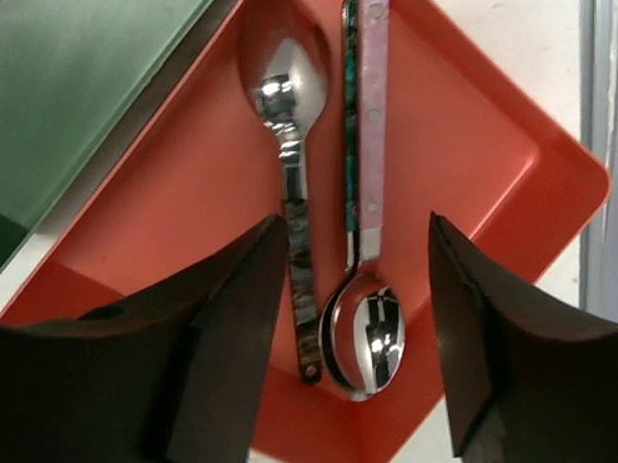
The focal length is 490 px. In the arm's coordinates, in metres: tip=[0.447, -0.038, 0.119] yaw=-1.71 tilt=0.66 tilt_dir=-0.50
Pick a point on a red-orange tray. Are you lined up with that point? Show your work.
Red-orange tray: at (477, 157)
Spot straight below the gripper: (311, 150)
Offset right in the image ≈ 0.093 m
Offset up in the image ≈ -0.010 m
Image right, in the arm's axes = (cos(yaw), sin(yaw)) = (cos(-1.71), sin(-1.71)) = (-0.139, -0.990)
Image up, in the arm's axes = (-sin(yaw), cos(yaw)) = (0.990, -0.139)
Move = offset right * image right + offset up * image up = 0.093 * (-0.139, -0.990) + (-0.010) * (0.990, -0.139) = (-0.023, -0.091) m
Goal = tip + move = (0.447, -0.038) + (-0.023, -0.091) = (0.424, -0.129) m
Length of the move = sqrt((-0.023)^2 + (-0.091)^2) = 0.094 m
Lined up (within 0.02 m)? 0.094 >= 0.02, so no
